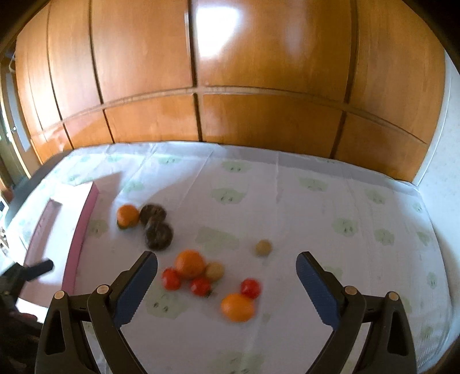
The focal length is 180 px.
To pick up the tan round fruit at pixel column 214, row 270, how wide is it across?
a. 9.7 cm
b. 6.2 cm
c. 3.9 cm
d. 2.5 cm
d
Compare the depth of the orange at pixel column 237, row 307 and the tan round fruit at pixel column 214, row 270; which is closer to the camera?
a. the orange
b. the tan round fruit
a
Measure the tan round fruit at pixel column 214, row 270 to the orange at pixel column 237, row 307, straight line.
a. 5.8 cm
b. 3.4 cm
a
